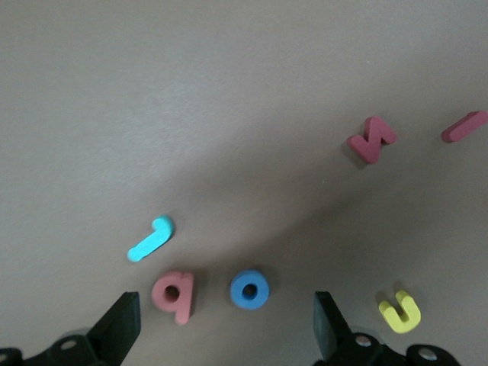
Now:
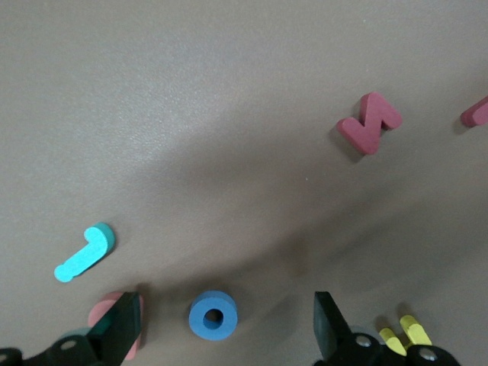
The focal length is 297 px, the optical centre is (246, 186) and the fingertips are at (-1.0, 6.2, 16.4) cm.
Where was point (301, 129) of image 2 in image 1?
[319, 143]
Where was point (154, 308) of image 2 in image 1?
[203, 283]
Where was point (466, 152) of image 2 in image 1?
[445, 161]
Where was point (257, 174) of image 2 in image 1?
[283, 177]
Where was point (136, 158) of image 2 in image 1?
[186, 163]
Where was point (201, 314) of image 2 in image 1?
[240, 288]
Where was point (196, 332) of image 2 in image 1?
[236, 303]
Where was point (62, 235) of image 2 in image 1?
[135, 224]
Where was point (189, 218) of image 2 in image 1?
[231, 212]
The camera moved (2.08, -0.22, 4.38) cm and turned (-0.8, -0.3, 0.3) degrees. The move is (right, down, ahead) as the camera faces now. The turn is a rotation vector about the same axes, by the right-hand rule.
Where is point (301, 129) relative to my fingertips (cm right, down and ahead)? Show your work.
In image 1: (319, 143)
Lens distortion: small
Corrected for the turn = (319, 143) rotated by (0.8, 0.3, -0.3) degrees = (321, 138)
Shift in x = 321 - 301 = 20 px
Pixels from centre = 321 - 246 = 75 px
Depth = (focal length * move right - pixels from centre * move ahead) / shift = (297 * 2.08 - 75 * 4.38) / 20 = (617.76 - 328.5) / 20 = 289.26 / 20 = 14.5 cm
Right of the camera = (x - centre x) * depth / focal length = (301 - 246) * 14.5 / 297 = 2.7 cm
Down from the camera = (y - centre y) * depth / focal length = (129 - 186) * 14.5 / 297 = -2.8 cm
From the fingertips = (right, down, depth) - fingertips = (2.7, -2.8, 14.5) - (-1.0, 6.2, 16.4) = (3.7, -9.0, -1.9) cm
Would closing now pinch that exact spot? no
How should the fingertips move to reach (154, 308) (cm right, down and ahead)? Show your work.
In image 1: (203, 283)
Lens distortion: small
Corrected for the turn = (203, 283) rotated by (0.8, 0.3, -0.3) degrees = (205, 279)
Shift in x = 205 - 154 = 51 px
Pixels from centre = 205 - 246 = -41 px
Depth = (focal length * move right - pixels from centre * move ahead) / shift = (297 * 2.08 - (-41) * 4.38) / 51 = (617.76 - (-179.58)) / 51 = 797.34 / 51 = 15.6 cm
Right of the camera = (x - centre x) * depth / focal length = (154 - 246) * 15.6 / 297 = -4.8 cm
Down from the camera = (y - centre y) * depth / focal length = (308 - 186) * 15.6 / 297 = 6.4 cm
From the fingertips = (right, down, depth) - fingertips = (-4.8, 6.4, 15.6) - (-1.0, 6.2, 16.4) = (-3.8, 0.2, -0.8) cm
Would closing now pinch that exact spot? maybe
